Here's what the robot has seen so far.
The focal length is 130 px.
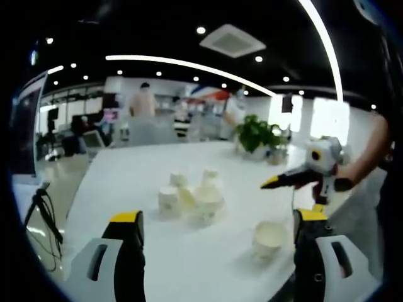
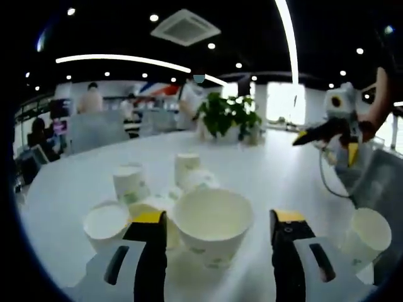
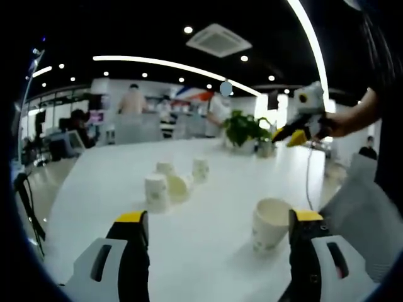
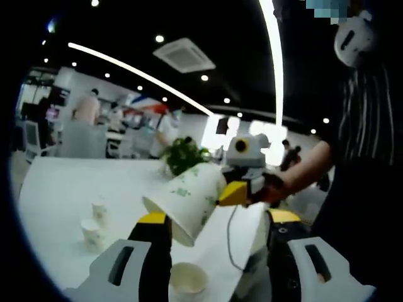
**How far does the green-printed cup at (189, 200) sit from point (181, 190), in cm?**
1.2 centimetres

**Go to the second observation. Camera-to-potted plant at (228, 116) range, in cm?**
69.6 centimetres

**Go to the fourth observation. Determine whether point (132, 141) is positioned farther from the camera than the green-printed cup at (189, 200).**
Yes

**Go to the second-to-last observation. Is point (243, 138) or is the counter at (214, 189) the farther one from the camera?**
Point (243, 138)

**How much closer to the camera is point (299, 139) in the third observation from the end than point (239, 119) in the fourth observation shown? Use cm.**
557.6 centimetres

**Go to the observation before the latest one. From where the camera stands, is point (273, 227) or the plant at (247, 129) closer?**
Point (273, 227)

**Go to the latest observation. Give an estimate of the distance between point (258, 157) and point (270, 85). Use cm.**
353.4 centimetres

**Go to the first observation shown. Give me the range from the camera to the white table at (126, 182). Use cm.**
45.1 centimetres

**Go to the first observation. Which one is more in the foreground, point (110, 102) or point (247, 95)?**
Point (110, 102)

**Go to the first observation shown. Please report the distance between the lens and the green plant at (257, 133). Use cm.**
81.7 centimetres

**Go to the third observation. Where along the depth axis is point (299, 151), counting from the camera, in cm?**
128.0 centimetres

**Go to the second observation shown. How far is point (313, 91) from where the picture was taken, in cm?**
372.1 centimetres

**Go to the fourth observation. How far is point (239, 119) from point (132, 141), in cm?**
470.3 centimetres

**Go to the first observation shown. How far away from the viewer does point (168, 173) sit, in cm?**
59.4 centimetres

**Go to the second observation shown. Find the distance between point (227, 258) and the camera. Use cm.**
10.3 centimetres

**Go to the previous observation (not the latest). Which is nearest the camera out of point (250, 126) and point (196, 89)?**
Point (250, 126)

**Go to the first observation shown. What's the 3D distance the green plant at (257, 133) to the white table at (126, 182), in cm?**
76.5 centimetres

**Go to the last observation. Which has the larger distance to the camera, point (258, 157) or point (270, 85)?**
Point (270, 85)

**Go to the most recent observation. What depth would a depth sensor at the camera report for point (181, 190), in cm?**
11.6 centimetres

